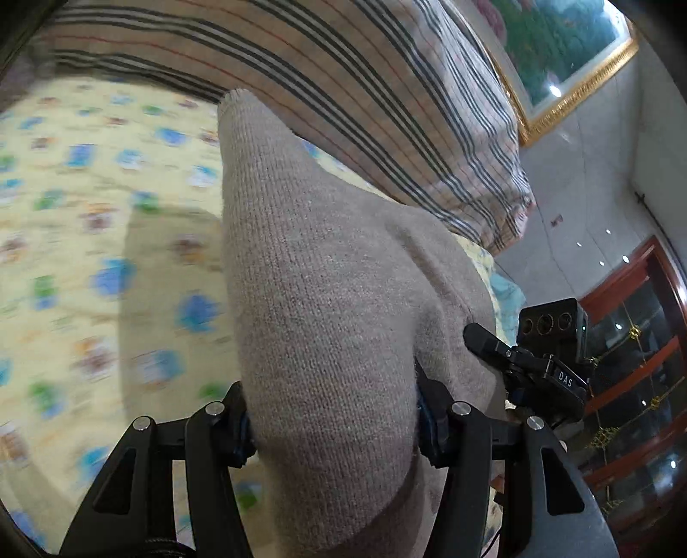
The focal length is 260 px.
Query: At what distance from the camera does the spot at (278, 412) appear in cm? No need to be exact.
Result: 7 cm
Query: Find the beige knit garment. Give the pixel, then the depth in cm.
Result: (322, 301), 8 cm
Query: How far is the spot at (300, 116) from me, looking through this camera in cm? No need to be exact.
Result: 31 cm
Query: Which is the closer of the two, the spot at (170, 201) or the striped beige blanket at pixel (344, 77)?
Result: the spot at (170, 201)
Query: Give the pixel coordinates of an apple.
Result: no apple visible
